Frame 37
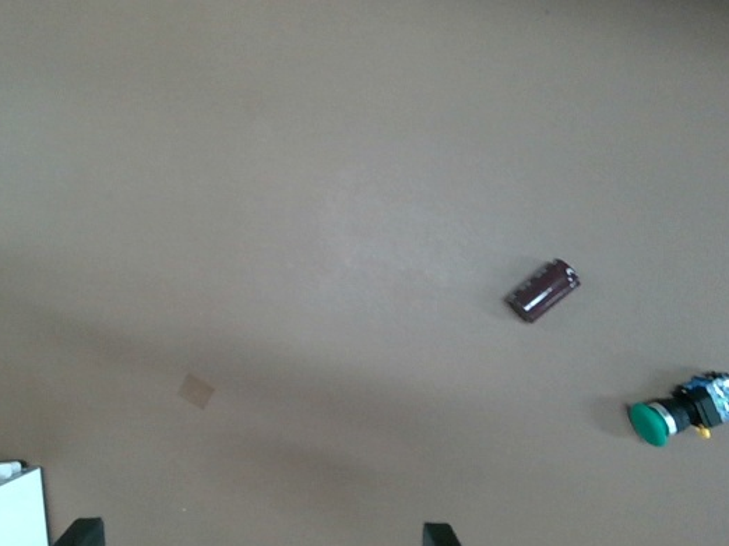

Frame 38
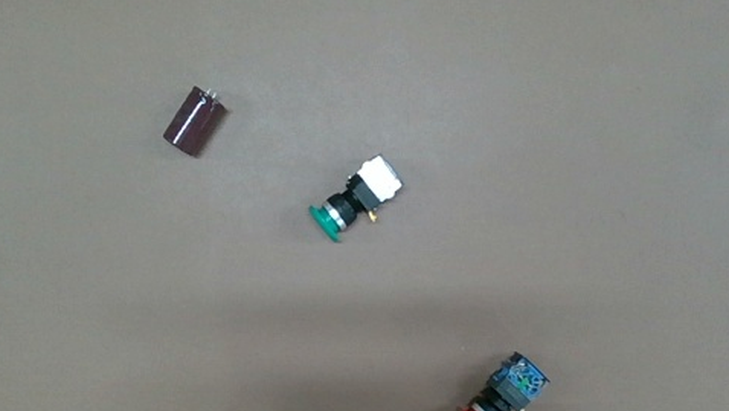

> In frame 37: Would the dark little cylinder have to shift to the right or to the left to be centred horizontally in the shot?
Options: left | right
left
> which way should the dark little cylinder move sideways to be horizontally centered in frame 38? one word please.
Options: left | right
right
